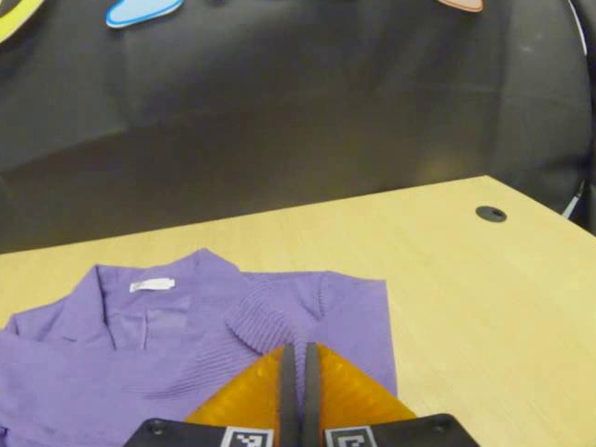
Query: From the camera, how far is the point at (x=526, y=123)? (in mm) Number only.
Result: 456
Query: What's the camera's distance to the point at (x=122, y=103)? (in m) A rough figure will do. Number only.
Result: 0.34
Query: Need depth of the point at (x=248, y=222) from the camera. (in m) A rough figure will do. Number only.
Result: 0.45
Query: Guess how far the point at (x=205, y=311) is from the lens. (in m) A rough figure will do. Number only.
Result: 0.26
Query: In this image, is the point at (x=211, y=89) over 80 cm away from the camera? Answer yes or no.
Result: no
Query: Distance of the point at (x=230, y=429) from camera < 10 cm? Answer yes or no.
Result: yes
